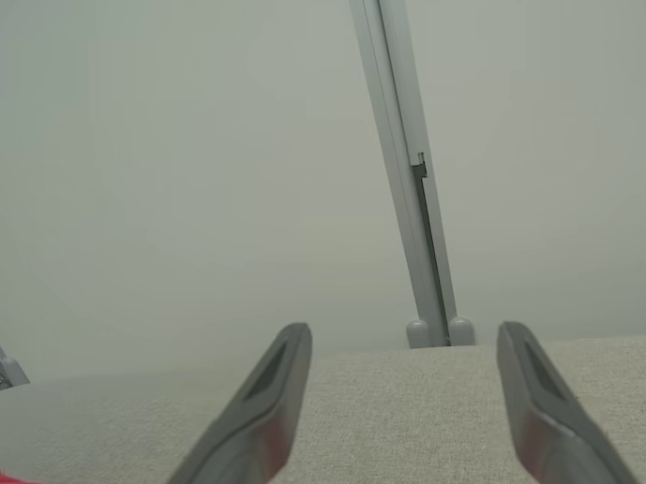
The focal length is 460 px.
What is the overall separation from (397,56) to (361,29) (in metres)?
0.058

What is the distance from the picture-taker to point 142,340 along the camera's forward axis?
37.35 inches

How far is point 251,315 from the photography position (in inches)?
33.12

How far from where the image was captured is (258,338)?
84.9 cm

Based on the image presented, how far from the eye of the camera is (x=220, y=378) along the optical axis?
45.7 centimetres

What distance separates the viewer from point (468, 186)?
0.639 m

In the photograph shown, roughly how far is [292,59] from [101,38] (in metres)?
0.304

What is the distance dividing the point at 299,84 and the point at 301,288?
1.031ft

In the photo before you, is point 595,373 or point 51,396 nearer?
point 595,373

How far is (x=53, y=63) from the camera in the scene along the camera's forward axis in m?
0.815

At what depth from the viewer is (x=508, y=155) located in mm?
607

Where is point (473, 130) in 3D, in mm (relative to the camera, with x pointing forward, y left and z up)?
(616, -200, 150)

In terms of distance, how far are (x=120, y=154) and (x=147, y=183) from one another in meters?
0.062

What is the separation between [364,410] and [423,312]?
41.7cm

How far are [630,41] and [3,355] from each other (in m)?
1.306

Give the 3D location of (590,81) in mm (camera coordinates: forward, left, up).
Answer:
(548, -328, 200)

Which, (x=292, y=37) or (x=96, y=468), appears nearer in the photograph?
(x=96, y=468)

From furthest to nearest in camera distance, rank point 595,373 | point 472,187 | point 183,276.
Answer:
1. point 183,276
2. point 472,187
3. point 595,373

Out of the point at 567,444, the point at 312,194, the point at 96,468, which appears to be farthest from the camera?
the point at 312,194

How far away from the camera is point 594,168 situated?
570mm

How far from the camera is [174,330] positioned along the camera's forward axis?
2.994 feet

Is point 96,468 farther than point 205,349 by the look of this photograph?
No

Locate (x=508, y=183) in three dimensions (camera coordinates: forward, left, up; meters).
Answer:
(0.616, -0.253, 0.082)
